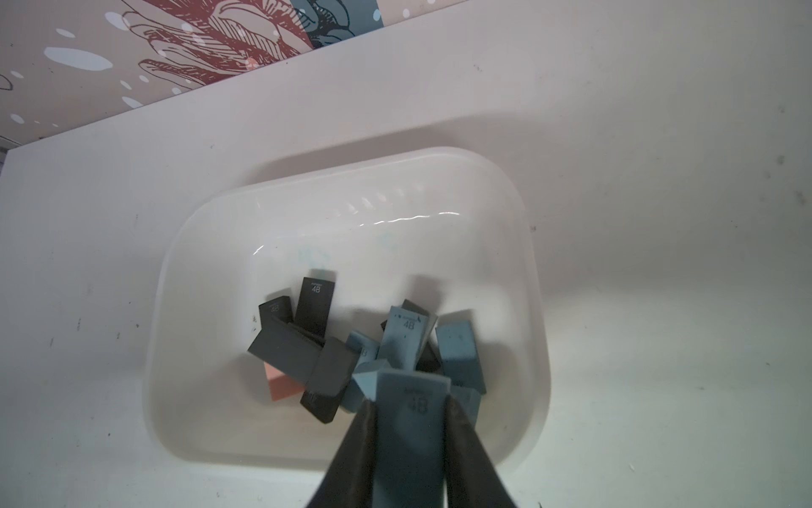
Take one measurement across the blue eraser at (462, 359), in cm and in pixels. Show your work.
Actual span: about 2.4 cm
Endpoints: (442, 364), (478, 356)
Span in the image = sqrt((478 - 442)^2 + (364 - 356)^2) = 37 px
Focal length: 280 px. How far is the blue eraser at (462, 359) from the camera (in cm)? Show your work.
Distance from the camera = focal length * actual span / span in the image = 280 * 2.4 / 37 = 18.2 cm
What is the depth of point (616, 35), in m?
0.23
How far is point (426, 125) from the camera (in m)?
0.25
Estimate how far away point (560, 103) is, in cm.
22.4
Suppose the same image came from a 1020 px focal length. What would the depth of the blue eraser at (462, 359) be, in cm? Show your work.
Distance from the camera = focal length * actual span / span in the image = 1020 * 2.4 / 37 = 66.2 cm
